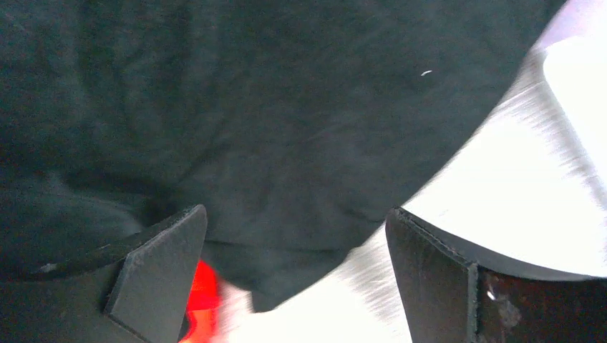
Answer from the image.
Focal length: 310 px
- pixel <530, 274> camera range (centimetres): 6.6
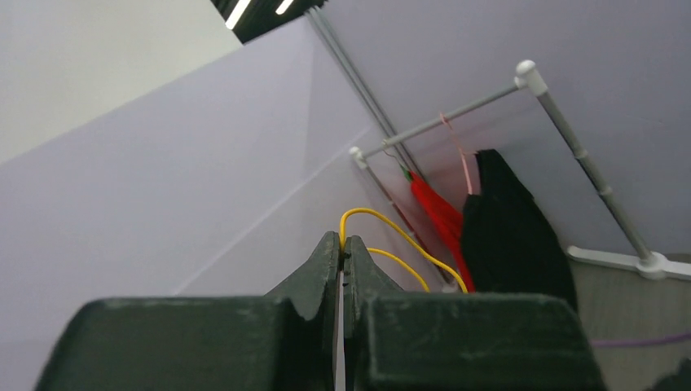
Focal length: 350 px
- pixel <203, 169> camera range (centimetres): 75.3
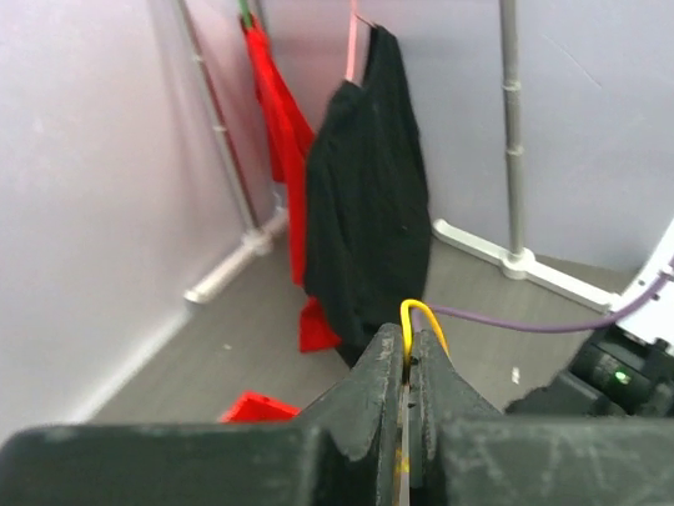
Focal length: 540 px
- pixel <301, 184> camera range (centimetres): 69.7
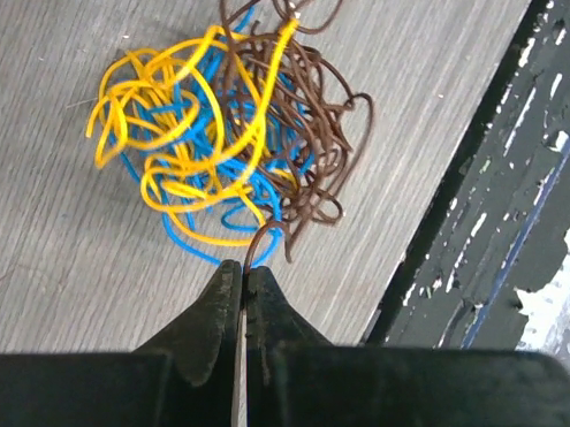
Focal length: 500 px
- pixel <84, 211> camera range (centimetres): 19.8
